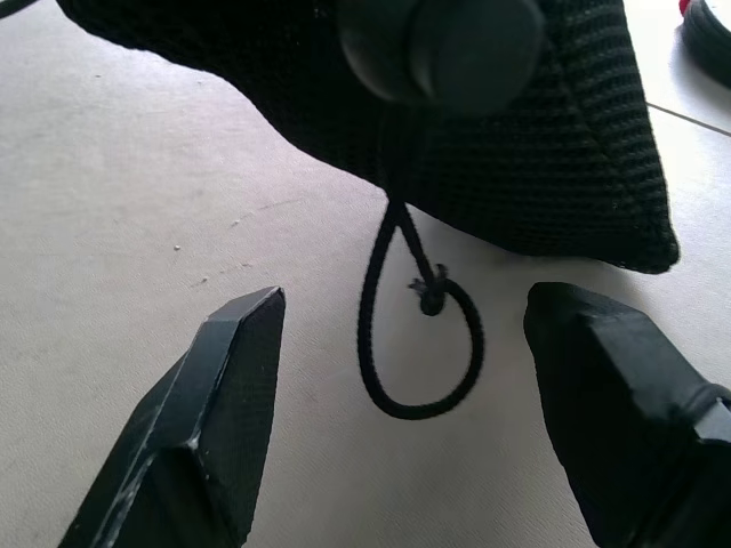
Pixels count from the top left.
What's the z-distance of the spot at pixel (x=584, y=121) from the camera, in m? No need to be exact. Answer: 0.08
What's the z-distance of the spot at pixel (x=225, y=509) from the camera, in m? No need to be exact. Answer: 0.06
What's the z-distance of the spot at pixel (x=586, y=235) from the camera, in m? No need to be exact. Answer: 0.11
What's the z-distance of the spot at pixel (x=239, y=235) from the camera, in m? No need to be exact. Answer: 0.15
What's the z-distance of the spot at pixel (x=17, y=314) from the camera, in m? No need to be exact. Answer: 0.14
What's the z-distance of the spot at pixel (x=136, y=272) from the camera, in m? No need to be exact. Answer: 0.14
